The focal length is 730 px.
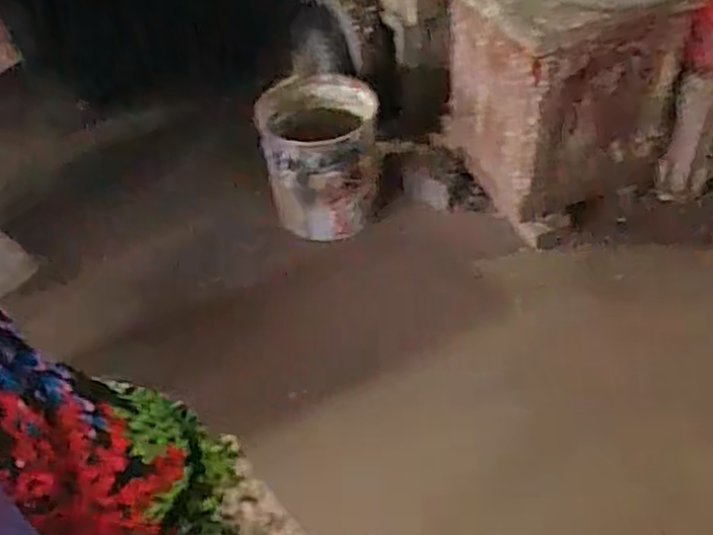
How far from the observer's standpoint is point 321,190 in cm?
167.7

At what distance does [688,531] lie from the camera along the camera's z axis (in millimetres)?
1413

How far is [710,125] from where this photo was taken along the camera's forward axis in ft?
5.680

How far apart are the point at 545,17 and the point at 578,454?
887mm

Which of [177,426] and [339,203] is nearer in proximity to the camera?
[177,426]

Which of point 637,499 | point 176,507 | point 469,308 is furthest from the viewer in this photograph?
point 469,308

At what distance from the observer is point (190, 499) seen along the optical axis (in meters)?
0.340

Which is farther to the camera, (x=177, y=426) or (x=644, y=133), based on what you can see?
(x=644, y=133)

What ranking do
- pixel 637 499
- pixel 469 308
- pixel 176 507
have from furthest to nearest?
pixel 469 308, pixel 637 499, pixel 176 507

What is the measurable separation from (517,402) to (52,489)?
1365mm

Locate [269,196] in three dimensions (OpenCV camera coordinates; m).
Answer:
(-0.213, -0.175, 1.766)

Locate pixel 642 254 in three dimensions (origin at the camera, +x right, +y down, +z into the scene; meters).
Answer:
(0.685, -0.031, 1.739)

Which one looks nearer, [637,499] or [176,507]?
[176,507]

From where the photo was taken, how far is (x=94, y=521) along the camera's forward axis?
0.302 metres

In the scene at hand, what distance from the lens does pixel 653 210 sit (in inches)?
68.89

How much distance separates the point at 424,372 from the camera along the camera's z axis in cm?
162.1

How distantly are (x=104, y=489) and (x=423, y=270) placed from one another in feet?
4.719

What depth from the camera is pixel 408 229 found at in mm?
1709

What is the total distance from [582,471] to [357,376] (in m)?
0.538

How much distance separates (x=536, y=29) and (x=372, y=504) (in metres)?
1.039

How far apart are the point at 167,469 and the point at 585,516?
1.298 meters

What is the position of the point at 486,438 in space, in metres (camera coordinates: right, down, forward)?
(0.274, 0.360, 1.546)

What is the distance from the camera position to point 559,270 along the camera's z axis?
1.676 m
